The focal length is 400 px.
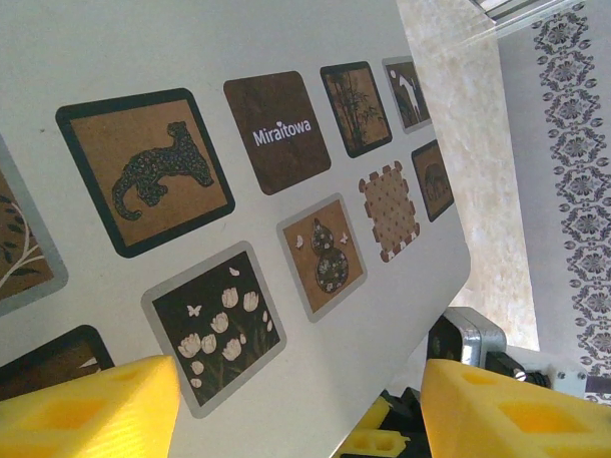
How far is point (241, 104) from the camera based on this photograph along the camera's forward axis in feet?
0.425

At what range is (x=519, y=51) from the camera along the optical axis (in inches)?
25.96

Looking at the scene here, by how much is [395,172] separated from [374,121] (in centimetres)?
2.7

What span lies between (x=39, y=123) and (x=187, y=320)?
6.0 cm

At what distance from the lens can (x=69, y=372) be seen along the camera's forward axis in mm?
86

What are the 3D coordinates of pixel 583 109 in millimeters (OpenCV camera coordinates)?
(421, -181, 602)

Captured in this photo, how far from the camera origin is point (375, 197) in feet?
0.583

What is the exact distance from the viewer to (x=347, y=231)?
0.161 metres

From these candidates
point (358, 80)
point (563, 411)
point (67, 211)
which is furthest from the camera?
point (358, 80)

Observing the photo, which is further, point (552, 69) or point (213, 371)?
point (552, 69)

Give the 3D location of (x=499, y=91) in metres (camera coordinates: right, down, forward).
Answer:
(0.293, -0.208, 0.600)

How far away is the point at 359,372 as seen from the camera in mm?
156

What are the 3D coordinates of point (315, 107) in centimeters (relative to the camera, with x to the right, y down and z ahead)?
(0.4, -4.8, 15.5)

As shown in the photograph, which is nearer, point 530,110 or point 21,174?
point 21,174

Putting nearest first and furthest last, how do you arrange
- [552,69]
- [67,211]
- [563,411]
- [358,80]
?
[563,411] < [67,211] < [358,80] < [552,69]

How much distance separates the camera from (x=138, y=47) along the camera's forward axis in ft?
0.348

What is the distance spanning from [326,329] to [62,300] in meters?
0.088

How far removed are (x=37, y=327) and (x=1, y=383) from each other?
0.012m

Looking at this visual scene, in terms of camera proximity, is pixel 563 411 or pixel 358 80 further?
pixel 358 80

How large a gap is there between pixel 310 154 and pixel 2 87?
3.74 inches

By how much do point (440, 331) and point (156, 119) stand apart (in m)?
0.177

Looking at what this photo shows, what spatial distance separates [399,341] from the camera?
0.178 metres

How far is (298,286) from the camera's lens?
0.139 metres
